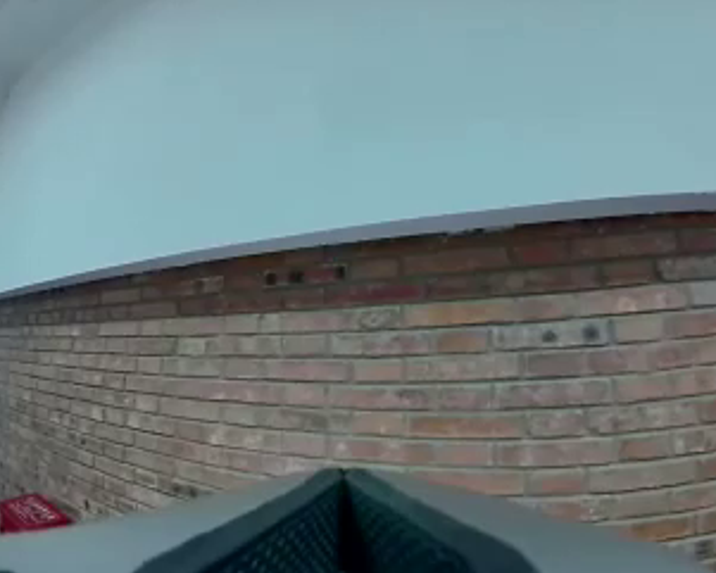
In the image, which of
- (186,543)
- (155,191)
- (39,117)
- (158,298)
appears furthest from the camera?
(39,117)

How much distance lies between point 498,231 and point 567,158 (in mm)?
207

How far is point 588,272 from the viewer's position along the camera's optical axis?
65.1 centimetres

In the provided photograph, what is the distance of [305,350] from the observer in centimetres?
82.1

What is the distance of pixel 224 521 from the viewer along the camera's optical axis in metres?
0.073

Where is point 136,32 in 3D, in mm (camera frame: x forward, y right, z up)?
(1168, -923, 1063)

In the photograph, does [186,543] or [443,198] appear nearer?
[186,543]

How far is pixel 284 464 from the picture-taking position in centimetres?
78.4

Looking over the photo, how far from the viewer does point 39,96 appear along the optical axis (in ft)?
4.786

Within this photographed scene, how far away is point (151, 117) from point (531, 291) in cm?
118.7

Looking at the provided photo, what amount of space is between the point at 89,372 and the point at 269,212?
36.79 inches

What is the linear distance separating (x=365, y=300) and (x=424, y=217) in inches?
9.52

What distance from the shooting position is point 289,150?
2.539 feet

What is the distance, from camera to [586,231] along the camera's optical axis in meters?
0.664

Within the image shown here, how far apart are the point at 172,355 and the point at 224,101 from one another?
2.383 ft

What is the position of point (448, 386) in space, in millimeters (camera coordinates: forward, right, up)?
(705, 183, -203)

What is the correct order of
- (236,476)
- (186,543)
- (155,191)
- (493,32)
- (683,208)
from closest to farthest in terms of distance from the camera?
(186,543) → (683,208) → (493,32) → (236,476) → (155,191)

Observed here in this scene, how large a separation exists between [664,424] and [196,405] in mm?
1082

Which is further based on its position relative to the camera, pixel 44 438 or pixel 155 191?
pixel 44 438

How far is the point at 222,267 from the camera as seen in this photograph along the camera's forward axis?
0.945 m

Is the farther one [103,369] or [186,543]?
[103,369]

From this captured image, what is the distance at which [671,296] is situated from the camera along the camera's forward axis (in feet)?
1.919

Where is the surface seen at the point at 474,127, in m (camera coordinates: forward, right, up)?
(0.641, 0.225, 0.307)
